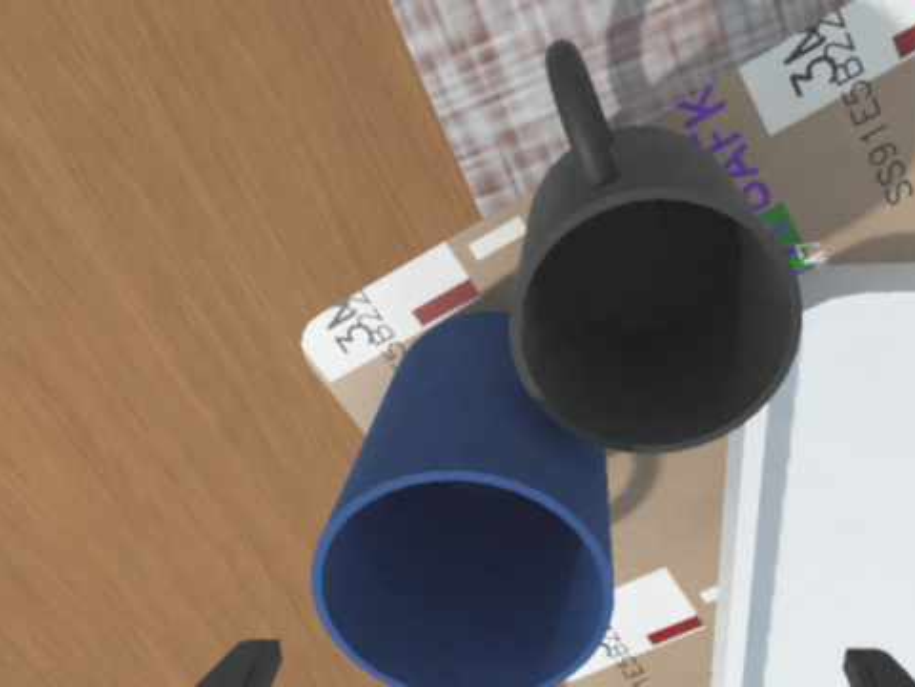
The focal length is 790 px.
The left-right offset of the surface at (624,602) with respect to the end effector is 3.0cm right.
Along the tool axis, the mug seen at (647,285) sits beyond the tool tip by 18.7cm.
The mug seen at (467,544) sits 19.2cm from the gripper's fingertips.
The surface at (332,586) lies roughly 13.6cm from the fingertips.
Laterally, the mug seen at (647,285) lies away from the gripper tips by 3.2cm right.
